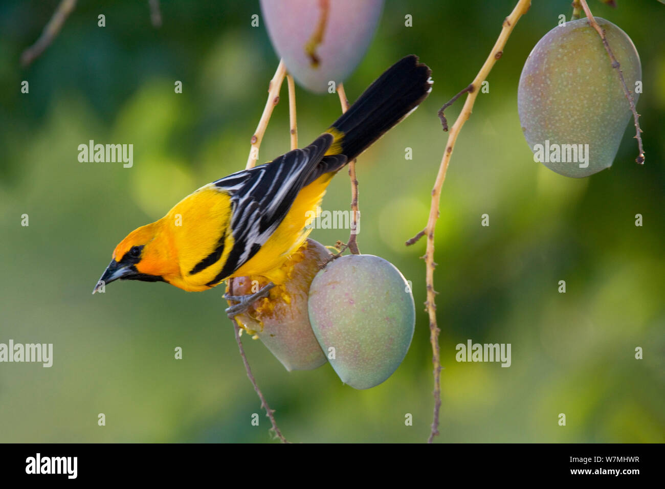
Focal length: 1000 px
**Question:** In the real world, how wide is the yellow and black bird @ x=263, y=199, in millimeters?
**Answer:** about 53 mm

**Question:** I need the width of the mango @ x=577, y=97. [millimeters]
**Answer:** about 54 mm

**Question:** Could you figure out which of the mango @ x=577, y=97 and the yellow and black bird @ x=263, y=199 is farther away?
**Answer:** the yellow and black bird

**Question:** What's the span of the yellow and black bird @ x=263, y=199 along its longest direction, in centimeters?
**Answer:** about 22.3 cm

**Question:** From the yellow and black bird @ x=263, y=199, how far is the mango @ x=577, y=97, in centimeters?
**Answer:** about 18.7 cm

